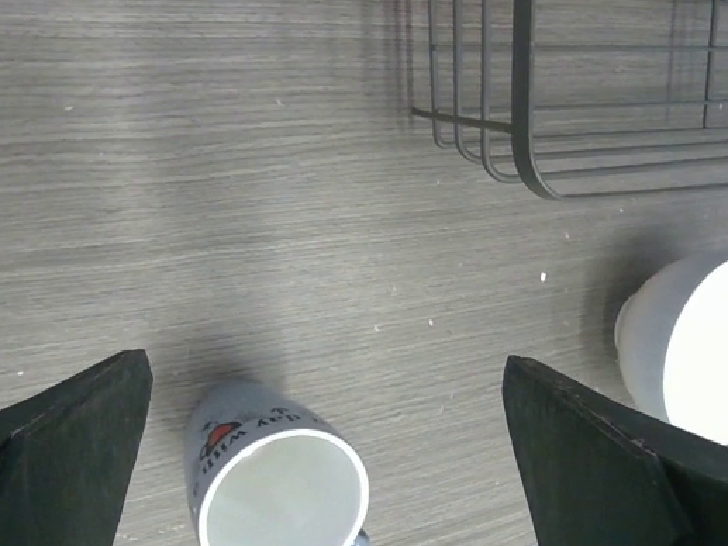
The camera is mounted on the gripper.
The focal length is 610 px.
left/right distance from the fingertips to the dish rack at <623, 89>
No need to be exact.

0.18 m to the right

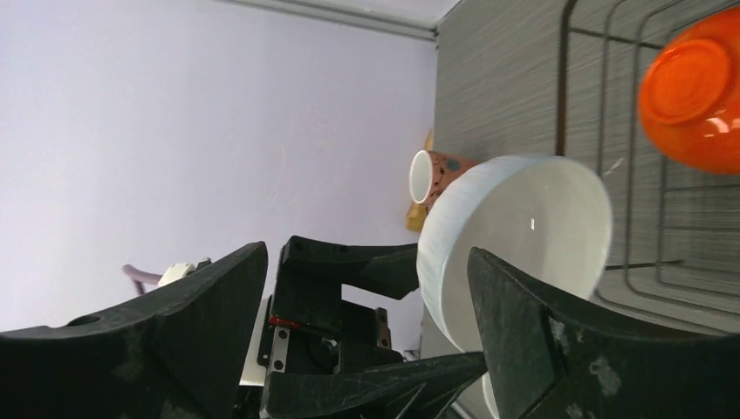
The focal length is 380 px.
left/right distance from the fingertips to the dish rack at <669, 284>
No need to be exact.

0.26 m to the right

